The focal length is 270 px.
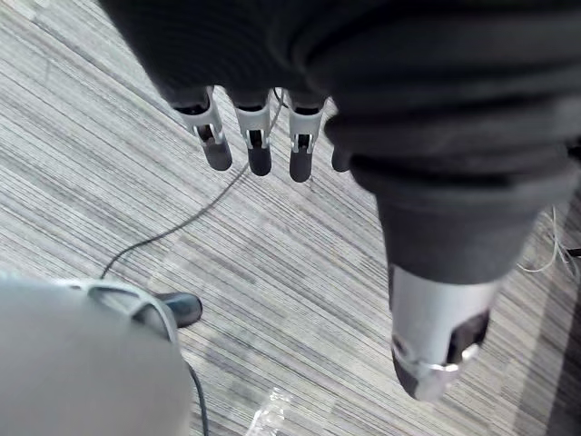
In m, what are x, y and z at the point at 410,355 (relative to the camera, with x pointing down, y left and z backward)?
(0.042, -0.037, -0.088)

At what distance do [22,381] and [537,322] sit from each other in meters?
1.060

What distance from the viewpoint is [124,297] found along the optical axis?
125 mm

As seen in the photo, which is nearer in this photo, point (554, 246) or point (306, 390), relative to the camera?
point (306, 390)

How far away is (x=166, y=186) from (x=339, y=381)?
1.771ft

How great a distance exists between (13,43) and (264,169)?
64.7cm

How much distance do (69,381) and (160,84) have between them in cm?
10.1

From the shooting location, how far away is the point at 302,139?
179 mm

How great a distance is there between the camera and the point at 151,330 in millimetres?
121

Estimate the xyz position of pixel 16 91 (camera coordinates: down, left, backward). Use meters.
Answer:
(-0.244, 0.507, -0.490)

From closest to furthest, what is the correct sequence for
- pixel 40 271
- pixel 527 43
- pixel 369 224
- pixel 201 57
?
pixel 527 43
pixel 201 57
pixel 40 271
pixel 369 224

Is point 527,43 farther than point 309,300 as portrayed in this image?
No

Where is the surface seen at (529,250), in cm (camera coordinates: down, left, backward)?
(7.0, -68.3, -80.6)

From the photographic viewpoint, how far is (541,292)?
796 mm

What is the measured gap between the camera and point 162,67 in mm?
81

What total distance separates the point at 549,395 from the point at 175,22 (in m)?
1.135

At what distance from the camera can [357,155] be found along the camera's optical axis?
65 mm

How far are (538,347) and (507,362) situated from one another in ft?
0.410

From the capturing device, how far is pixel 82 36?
53.5 cm

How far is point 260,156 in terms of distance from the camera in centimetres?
20.0

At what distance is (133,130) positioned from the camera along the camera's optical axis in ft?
1.772

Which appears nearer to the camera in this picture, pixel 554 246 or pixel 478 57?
pixel 478 57

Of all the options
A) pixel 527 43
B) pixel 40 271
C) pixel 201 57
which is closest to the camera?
pixel 527 43
